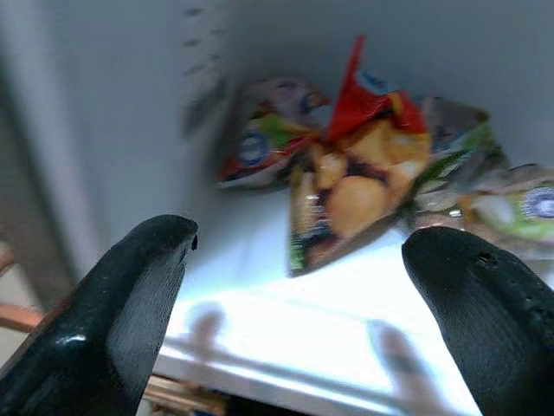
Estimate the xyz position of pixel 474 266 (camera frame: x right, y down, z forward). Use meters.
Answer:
(0.041, 0.013, 0.072)

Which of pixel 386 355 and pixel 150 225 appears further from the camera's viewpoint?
pixel 386 355

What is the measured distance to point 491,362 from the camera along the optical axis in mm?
69

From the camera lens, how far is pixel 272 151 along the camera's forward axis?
0.649ft

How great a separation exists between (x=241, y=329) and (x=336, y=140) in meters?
0.106

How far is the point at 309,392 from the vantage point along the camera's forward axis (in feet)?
0.448

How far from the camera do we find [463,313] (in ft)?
0.251

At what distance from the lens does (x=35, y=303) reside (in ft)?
0.429

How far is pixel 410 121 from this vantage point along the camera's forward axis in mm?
184

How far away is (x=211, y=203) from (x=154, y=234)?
4.27 inches

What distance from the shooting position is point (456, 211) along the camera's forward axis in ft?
0.599

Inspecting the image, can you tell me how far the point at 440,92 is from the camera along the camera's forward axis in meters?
0.257

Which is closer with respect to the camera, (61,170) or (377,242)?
(61,170)

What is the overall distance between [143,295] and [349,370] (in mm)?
103

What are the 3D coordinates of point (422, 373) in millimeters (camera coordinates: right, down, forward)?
(61, 70, 146)

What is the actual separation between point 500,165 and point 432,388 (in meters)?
0.140

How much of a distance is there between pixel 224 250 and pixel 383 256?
8.5cm

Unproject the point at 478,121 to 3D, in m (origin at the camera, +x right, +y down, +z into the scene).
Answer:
(0.127, -0.052, 0.220)

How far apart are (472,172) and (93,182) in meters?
0.192

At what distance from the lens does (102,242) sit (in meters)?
0.114

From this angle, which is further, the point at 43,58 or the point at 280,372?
the point at 280,372

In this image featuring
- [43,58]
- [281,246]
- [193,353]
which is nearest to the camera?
[43,58]

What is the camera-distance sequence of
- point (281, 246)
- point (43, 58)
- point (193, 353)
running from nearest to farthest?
point (43, 58)
point (193, 353)
point (281, 246)
